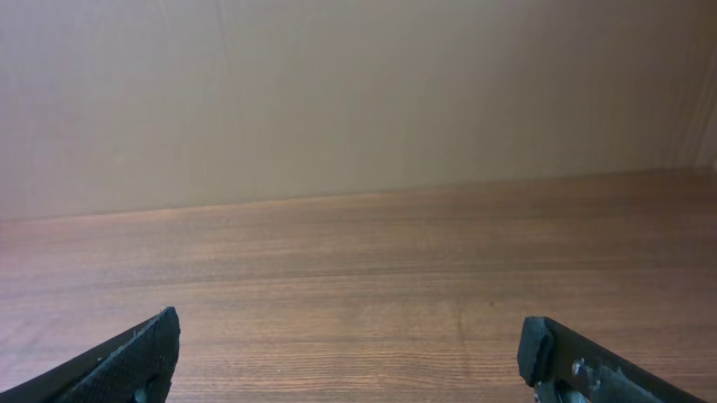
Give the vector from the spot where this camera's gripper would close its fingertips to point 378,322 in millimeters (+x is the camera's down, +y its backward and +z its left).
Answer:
(85, -259, -23)

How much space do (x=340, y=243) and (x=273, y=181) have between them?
0.681ft

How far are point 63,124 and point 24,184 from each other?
0.534ft

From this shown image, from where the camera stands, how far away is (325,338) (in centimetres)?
34.3

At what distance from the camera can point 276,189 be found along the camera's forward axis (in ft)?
2.113

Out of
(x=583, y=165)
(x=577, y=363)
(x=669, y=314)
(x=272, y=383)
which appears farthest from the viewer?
(x=583, y=165)

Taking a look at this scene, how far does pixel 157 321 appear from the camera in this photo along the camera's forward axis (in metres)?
0.085

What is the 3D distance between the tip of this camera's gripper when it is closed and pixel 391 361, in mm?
243

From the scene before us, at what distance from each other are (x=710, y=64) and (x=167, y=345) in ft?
2.442

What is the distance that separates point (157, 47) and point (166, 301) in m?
0.379

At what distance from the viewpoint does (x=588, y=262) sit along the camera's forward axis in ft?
1.317

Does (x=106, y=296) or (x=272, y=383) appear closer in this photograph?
(x=272, y=383)

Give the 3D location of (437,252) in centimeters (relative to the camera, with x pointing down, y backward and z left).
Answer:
(6.5, -45.3, -10.3)

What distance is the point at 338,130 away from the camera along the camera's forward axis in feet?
1.937

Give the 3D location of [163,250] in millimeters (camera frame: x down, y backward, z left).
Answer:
(73, -529, 281)

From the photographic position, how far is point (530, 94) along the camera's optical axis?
0.552 meters

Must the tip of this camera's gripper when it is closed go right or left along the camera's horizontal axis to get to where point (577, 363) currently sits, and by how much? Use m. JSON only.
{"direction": "right", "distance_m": 0.046}

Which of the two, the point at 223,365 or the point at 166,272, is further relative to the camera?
the point at 166,272

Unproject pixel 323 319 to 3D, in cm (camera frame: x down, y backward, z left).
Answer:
(12.0, -36.7, 3.2)

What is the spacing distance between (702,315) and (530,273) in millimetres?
141

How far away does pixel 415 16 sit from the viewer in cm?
51.0

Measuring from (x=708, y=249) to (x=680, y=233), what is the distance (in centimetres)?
3.4

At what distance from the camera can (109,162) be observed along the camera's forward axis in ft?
2.084

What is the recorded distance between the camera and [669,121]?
560 mm

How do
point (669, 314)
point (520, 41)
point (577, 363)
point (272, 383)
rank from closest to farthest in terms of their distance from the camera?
point (577, 363) → point (272, 383) → point (669, 314) → point (520, 41)

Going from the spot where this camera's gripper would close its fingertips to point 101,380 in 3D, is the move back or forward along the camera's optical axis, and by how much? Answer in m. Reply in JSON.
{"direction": "back", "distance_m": 0.028}

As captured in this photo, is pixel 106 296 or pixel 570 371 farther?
pixel 106 296
